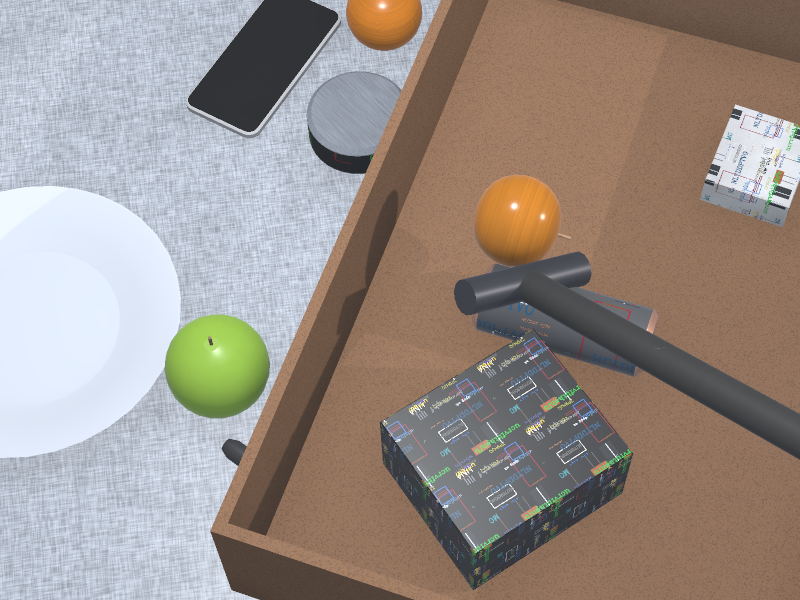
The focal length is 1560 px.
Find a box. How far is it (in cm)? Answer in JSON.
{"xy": [755, 166], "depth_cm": 124.9}
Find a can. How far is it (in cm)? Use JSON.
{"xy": [350, 119], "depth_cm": 127.8}
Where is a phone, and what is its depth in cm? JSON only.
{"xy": [263, 64], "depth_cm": 134.1}
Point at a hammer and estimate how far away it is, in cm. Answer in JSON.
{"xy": [628, 342], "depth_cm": 106.3}
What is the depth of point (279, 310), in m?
1.233
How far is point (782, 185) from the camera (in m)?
1.240
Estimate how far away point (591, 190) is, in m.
1.278
